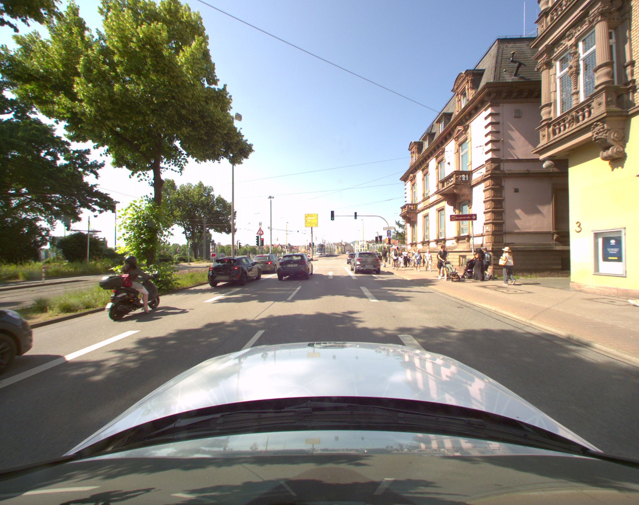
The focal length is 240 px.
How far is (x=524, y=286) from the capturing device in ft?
31.0

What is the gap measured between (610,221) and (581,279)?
209 cm

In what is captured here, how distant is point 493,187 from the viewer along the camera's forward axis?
42.1ft

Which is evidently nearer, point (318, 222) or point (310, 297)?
point (310, 297)

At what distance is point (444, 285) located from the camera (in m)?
10.4

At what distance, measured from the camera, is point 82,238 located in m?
29.9

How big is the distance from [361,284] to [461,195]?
31.2 ft

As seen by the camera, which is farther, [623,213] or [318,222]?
[318,222]

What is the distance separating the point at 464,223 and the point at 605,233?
893 cm

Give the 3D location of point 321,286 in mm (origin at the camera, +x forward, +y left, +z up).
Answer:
(10614, -101, -1474)

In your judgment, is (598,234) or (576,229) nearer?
(598,234)

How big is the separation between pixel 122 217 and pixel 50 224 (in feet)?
147

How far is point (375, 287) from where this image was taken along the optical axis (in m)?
10.1

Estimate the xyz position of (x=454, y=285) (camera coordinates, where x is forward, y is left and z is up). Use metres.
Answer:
(10.19, -5.81, -1.42)

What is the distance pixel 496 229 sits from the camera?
12.8 m

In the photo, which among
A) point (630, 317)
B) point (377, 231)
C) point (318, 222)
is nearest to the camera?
point (630, 317)

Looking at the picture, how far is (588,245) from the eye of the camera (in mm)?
7986

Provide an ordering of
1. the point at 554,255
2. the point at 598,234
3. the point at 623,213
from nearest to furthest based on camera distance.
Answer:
the point at 623,213
the point at 598,234
the point at 554,255

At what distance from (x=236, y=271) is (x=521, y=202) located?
1544 cm

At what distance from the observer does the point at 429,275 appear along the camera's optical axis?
14414 mm

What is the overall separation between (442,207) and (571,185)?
405 inches

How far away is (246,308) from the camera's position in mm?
6855

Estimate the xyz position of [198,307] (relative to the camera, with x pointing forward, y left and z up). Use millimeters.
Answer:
(7068, 3542, -1597)
